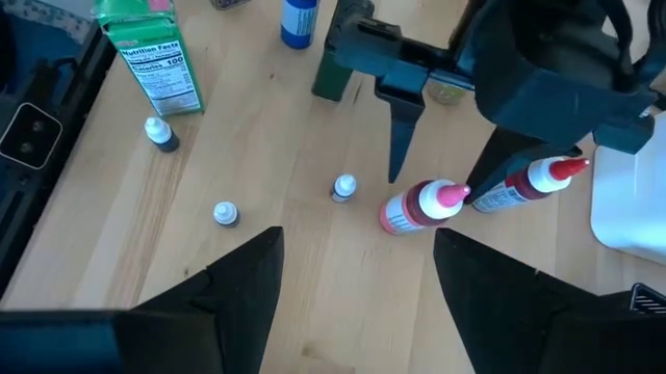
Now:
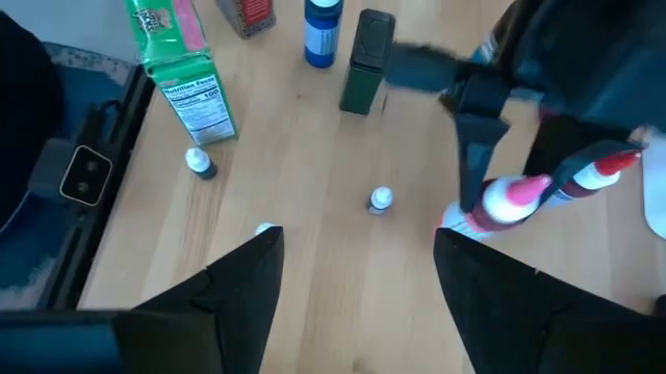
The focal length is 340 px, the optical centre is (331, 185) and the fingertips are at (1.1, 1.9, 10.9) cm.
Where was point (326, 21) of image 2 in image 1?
[304, 0]
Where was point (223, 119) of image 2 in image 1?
[188, 91]
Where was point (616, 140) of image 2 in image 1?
[557, 146]
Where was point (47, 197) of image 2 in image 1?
out of view
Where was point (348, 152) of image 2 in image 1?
[316, 137]
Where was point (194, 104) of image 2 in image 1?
[155, 70]
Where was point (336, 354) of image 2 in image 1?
[286, 338]
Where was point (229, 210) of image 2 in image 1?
[188, 186]
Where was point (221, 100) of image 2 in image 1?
[186, 69]
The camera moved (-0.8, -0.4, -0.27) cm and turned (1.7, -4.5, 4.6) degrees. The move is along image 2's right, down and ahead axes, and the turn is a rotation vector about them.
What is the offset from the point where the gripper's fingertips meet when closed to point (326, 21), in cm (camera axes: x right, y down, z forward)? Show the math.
Same point in image 1: (304, 0)
Lens distortion: small
With the camera's turn undone = (304, 0) rotated by (-1.7, 4.5, -4.6) degrees = (317, 15)
Disparity in x = 317 − 326 = -9 px, too small to triangulate
Depth ≈ 29.6 cm
Right of the camera = (x − centre x) × depth / focal length = (326 − 331) × 29.6 / 340 = -0.4 cm
Down from the camera = (y − centre y) × depth / focal length = (21 − 185) × 29.6 / 340 = -14.3 cm
From the fingertips = (right, down, depth) − fingertips = (-0.4, -14.3, 29.6) − (1.1, 1.9, 10.9) = (-1.5, -16.2, 18.7) cm
Would the fingertips close on that exact spot? no
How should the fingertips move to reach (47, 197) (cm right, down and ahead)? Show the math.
Same point in image 1: out of view, so can't triangulate
Depth ≈ 25.3 cm
Right of the camera ≈ -21.5 cm
Down from the camera ≈ 1.0 cm
From the fingertips = (right, down, depth) − fingertips = (-21.5, 1.0, 25.3) − (1.1, 1.9, 10.9) = (-22.6, -0.9, 14.4) cm
Would the fingertips close on that exact spot? no
